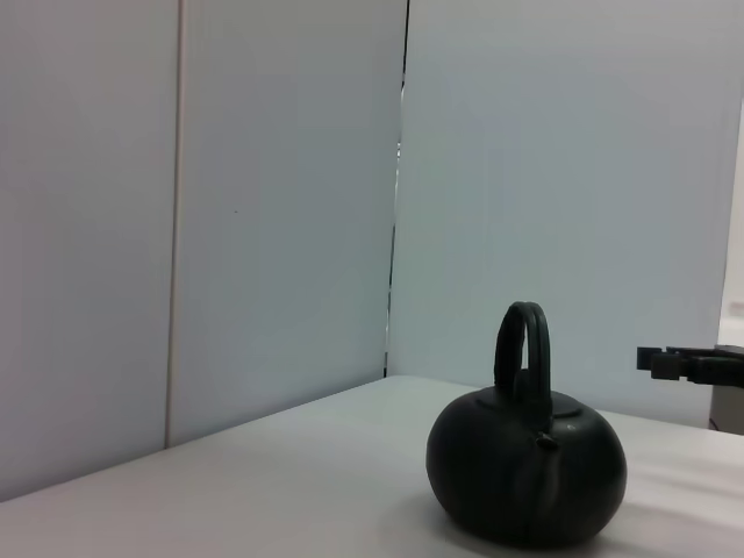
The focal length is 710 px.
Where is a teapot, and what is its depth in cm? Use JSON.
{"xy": [526, 471], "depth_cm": 43.0}
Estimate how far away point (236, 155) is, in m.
0.668
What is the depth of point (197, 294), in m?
0.639
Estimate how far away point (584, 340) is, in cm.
84.9
